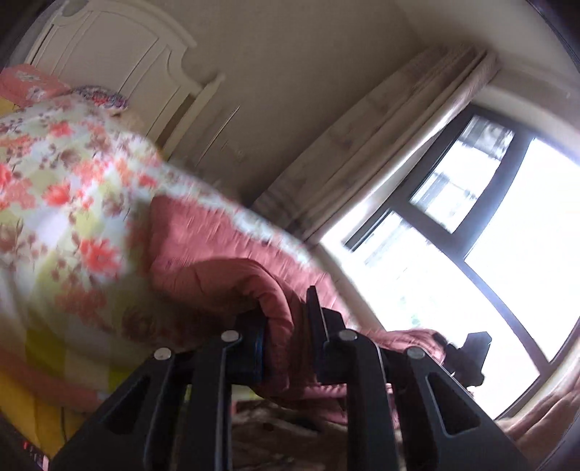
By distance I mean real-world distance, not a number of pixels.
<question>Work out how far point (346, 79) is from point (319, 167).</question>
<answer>Roughly 0.78 meters.</answer>
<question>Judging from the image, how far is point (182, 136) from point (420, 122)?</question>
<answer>Roughly 1.40 meters.</answer>
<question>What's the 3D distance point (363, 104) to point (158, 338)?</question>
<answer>Roughly 1.69 meters.</answer>
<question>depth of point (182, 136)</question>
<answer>Roughly 1.19 meters.</answer>
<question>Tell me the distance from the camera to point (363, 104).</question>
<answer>Roughly 1.32 meters.</answer>
